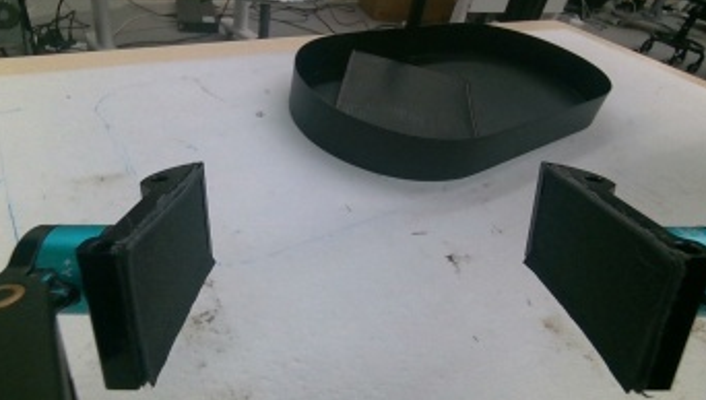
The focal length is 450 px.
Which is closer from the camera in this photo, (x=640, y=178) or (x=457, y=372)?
(x=457, y=372)

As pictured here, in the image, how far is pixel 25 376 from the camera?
4.4 cm

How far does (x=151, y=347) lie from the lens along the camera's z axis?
6.7 centimetres

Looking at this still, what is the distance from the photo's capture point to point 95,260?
58 millimetres

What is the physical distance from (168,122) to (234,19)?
5.974ft

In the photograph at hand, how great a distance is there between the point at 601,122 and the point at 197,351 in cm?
37.8

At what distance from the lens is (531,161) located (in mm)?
312

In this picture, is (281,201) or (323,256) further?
(281,201)

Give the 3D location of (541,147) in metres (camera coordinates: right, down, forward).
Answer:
(0.137, -0.039, 0.331)

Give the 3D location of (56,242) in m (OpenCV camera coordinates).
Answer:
(-0.048, 0.007, 0.069)

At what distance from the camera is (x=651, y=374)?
74 millimetres

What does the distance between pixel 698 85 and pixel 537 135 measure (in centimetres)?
36.2

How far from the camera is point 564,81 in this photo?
1.391ft

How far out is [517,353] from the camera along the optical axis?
0.602 ft

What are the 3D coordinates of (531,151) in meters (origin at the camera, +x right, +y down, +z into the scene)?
(0.126, -0.035, 0.322)

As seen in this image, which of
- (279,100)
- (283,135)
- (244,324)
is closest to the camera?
(244,324)

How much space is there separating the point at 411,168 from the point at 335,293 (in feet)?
0.328

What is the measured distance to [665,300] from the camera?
0.070 m

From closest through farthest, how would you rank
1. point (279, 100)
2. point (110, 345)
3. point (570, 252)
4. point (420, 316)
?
point (110, 345)
point (570, 252)
point (420, 316)
point (279, 100)

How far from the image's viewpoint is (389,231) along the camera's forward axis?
0.225m

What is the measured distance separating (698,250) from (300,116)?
234 millimetres

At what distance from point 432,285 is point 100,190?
0.528 ft
